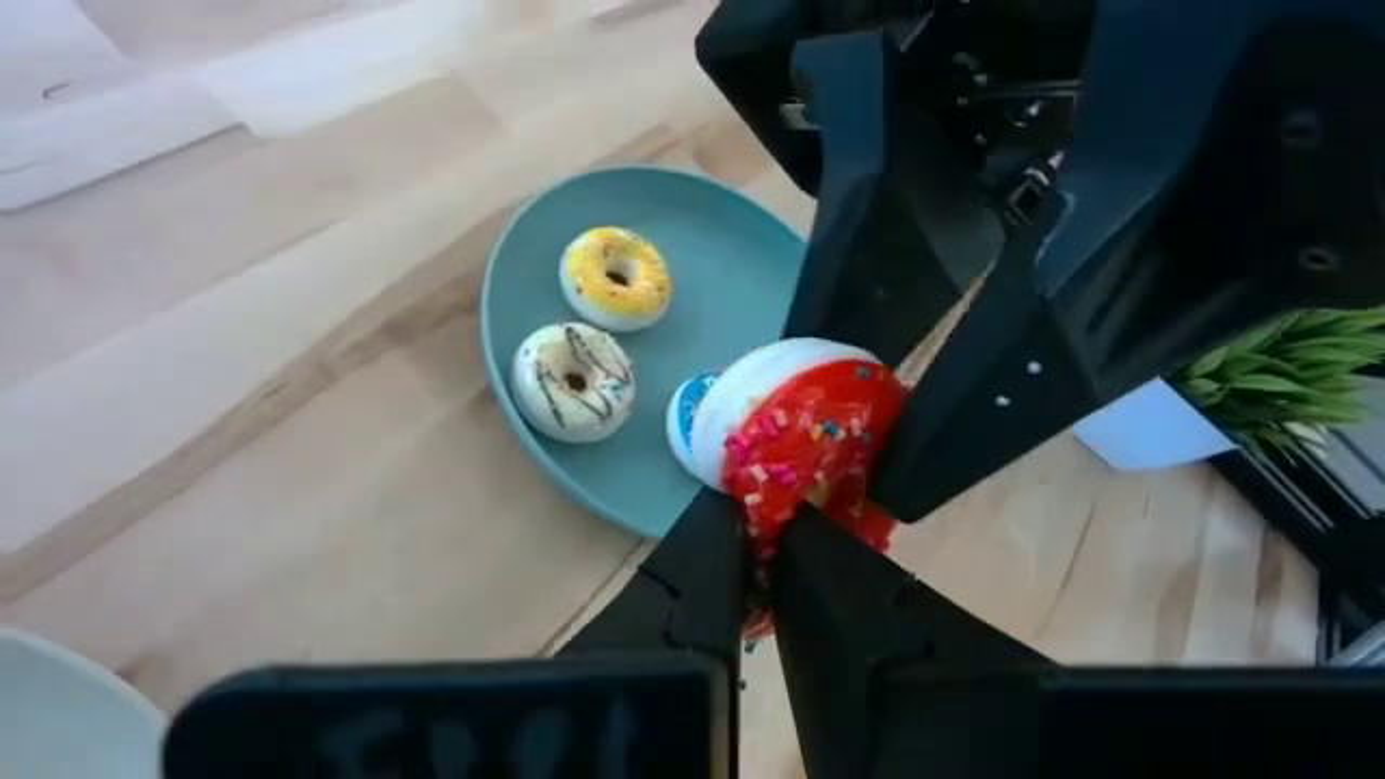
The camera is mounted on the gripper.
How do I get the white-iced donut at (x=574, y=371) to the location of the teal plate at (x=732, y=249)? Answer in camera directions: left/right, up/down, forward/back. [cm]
right 6.6 centimeters; up 6.4 centimeters; forward 8.2 centimeters
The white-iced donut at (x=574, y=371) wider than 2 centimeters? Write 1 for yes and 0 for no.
1
